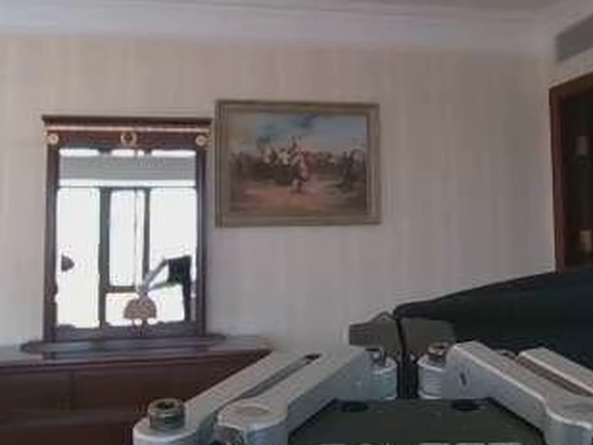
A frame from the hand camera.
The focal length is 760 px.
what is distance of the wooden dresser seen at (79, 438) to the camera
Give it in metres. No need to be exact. ~3.06 metres
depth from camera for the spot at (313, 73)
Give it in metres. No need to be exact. ~3.75 metres
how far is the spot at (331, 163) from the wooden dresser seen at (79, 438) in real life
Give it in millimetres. ~1657 millimetres
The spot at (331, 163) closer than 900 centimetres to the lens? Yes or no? yes
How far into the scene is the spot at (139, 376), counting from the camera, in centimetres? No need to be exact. ~311 centimetres
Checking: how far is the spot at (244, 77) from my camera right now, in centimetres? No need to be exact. ~369 centimetres
